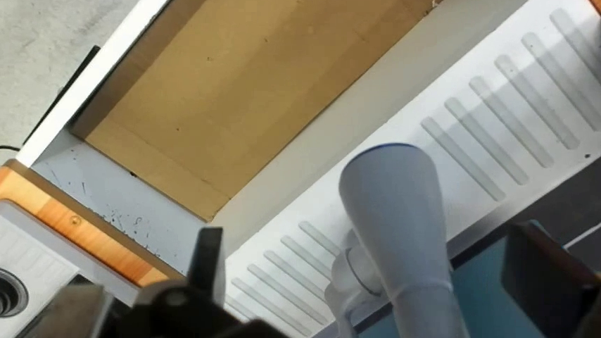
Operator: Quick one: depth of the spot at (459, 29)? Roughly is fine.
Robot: 35 cm
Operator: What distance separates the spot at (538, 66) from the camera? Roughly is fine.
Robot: 32 cm
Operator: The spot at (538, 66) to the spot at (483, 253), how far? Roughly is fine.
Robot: 12 cm
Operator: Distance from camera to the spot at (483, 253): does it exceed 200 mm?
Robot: Yes
